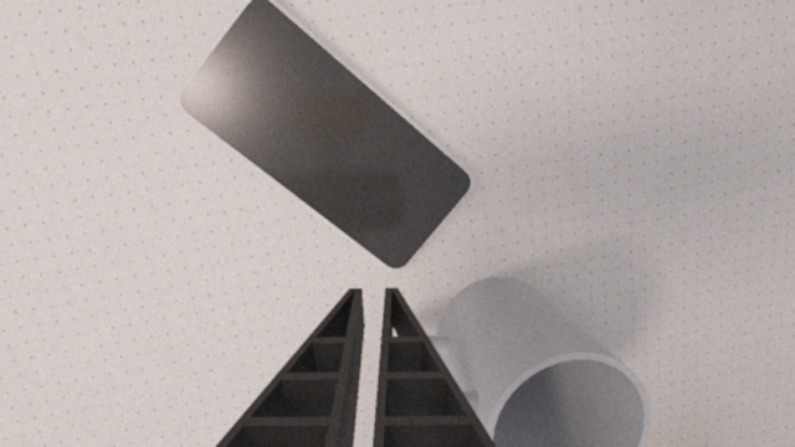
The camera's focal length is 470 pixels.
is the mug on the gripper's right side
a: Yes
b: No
a
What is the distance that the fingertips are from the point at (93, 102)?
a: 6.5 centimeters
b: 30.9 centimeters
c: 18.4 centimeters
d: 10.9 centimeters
c
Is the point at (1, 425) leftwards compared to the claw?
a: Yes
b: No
a
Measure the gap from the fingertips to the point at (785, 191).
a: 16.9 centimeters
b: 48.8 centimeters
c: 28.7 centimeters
c
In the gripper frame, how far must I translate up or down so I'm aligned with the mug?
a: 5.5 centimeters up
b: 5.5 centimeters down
b
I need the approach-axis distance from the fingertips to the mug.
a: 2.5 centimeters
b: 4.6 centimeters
b
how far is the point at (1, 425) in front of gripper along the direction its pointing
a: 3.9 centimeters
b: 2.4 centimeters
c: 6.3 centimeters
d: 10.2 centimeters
c
